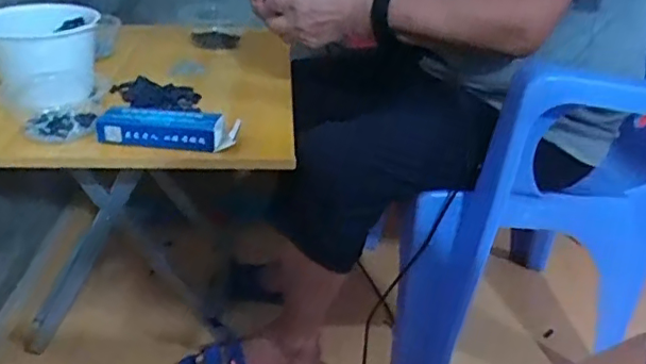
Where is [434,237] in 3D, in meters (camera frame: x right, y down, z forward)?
(0.153, 0.077, 0.816)

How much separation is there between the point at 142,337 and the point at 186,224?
23.2cm

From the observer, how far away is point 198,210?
1141mm

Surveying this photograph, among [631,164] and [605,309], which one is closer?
[631,164]

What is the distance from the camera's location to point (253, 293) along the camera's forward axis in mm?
1152

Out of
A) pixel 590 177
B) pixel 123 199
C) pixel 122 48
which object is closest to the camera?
pixel 590 177

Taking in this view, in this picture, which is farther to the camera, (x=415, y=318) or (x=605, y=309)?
(x=605, y=309)

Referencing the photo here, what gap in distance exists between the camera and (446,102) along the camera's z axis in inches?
29.65

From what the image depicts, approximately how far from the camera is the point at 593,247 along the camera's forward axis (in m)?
0.92

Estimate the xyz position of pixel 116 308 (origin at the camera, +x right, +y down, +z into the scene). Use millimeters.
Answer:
(-391, 238, 1123)

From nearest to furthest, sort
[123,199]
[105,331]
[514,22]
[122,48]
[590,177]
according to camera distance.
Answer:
[514,22] → [590,177] → [123,199] → [122,48] → [105,331]

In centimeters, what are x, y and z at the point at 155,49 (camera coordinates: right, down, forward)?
(-28.2, -22.3, 100.1)

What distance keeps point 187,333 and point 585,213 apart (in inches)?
28.89

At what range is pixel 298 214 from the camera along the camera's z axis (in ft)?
3.35

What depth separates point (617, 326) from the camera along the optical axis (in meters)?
1.07

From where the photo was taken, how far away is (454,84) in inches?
28.31

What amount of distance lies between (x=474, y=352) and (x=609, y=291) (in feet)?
0.83

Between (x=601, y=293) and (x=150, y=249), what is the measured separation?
31.37 inches

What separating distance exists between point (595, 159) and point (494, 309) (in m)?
0.40

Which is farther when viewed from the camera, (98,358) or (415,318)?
(98,358)

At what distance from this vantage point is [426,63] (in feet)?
2.27

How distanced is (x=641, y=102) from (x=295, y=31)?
389mm

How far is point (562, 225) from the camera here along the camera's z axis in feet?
2.74
